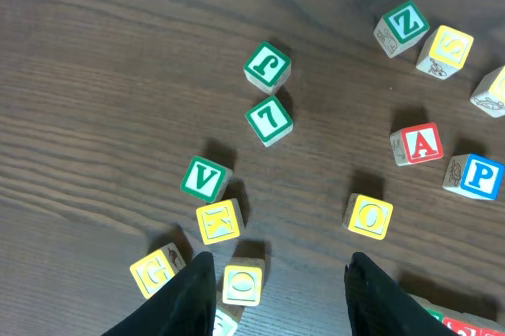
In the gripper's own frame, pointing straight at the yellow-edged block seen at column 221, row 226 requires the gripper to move down.
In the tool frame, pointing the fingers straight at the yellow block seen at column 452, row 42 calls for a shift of 0.144 meters right and 0.039 meters up.
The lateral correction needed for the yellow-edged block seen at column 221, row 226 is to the left.
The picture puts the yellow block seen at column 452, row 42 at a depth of 0.267 meters.
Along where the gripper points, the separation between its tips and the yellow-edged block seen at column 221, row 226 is 0.137 meters.
